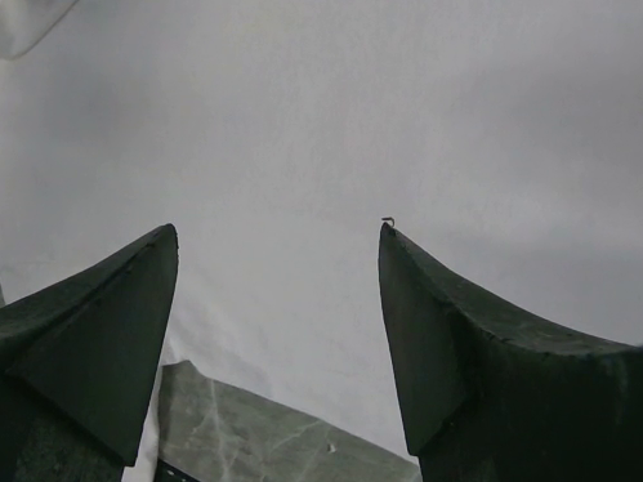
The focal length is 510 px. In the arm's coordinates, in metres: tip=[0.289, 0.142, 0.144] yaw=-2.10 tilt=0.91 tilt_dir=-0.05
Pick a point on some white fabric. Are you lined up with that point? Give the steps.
White fabric: pixel (307, 56)
Spot straight below the gripper: (418, 190)
Offset right in the image ≈ -0.065 m
Offset up in the image ≈ 0.073 m
Image right, in the arm's axes = (cos(yaw), sin(yaw)) = (cos(-2.10), sin(-2.10)) = (-0.505, -0.863)
Image up, in the arm's axes = (-sin(yaw), cos(yaw)) = (0.863, -0.505)
Move = offset right × image right + offset up × image up = -0.065 × (-0.505, -0.863) + 0.073 × (0.863, -0.505) = (0.096, 0.019) m
New position = tip + move = (0.289, 0.142) + (0.096, 0.019) = (0.385, 0.161) m
Distance to move = √(0.096² + 0.019²) = 0.098 m
Lined up (within 0.02 m)? 0.098 ≥ 0.02, so no
